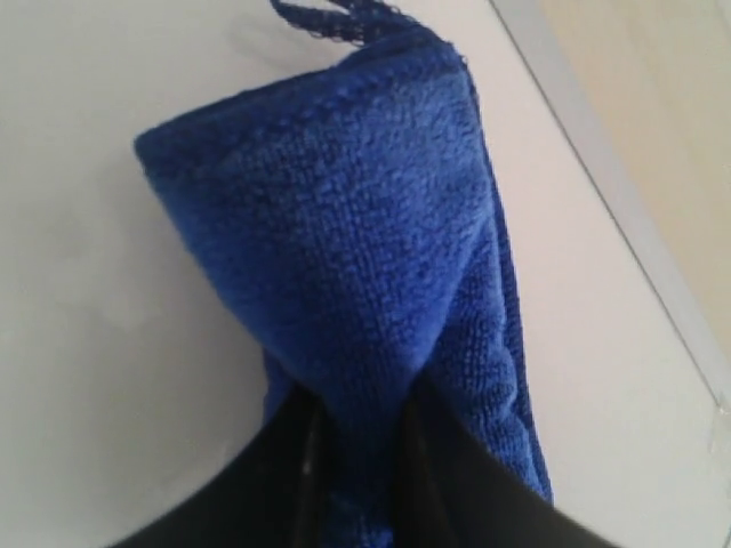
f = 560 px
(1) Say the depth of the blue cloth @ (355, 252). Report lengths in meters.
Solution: The depth is 0.086 m.
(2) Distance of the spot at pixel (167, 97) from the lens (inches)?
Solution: 4.7 in from the camera.
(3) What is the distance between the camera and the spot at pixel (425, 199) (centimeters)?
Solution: About 9.1 cm.
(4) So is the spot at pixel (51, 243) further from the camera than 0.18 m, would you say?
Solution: no
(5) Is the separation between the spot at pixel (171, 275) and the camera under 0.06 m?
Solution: no
